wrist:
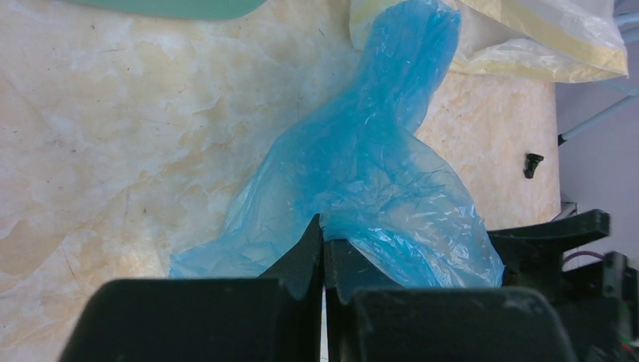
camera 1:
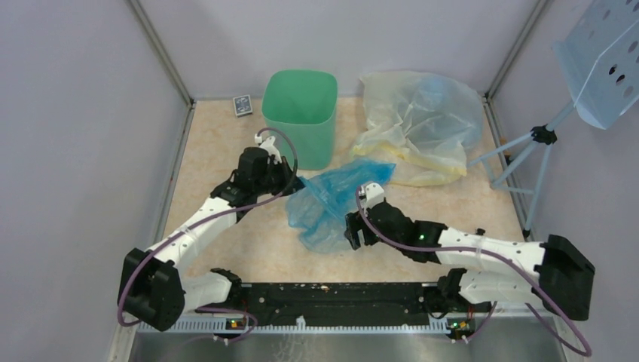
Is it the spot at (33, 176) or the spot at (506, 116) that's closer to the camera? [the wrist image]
The spot at (33, 176) is closer.

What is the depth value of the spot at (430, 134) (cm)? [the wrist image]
Approximately 40.8 centimeters.

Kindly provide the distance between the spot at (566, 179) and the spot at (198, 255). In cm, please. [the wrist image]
76.2 centimeters

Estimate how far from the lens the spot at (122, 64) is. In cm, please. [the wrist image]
21.8 centimeters.

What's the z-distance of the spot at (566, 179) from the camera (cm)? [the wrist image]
Estimated at 69.3 centimeters.

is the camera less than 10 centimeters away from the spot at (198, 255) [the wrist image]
no

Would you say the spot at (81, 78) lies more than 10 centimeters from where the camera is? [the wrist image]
yes

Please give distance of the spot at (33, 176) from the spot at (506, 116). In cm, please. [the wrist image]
57.2 centimeters

